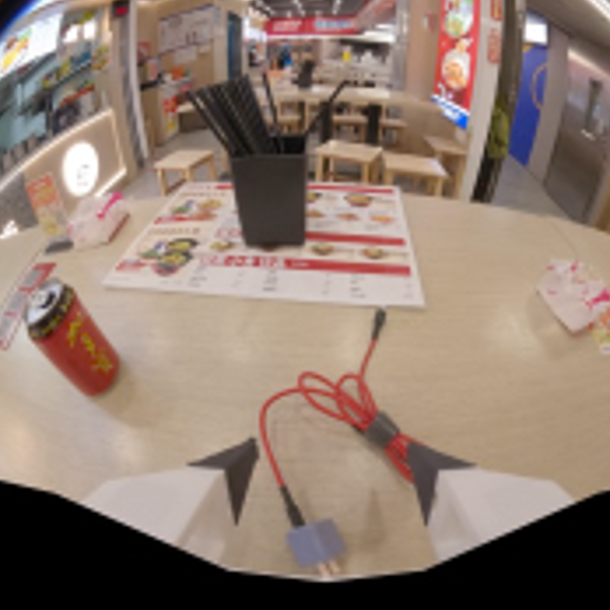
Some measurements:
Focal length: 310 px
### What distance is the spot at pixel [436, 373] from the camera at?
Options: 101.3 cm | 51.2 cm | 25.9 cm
25.9 cm

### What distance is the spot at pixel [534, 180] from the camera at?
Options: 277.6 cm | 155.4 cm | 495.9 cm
277.6 cm

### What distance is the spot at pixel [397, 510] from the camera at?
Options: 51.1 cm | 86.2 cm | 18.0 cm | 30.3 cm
18.0 cm

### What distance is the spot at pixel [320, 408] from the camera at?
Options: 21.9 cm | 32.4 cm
21.9 cm

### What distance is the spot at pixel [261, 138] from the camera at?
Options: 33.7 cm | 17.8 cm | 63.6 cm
33.7 cm

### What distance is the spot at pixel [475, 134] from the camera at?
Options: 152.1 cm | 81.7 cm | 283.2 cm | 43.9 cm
152.1 cm

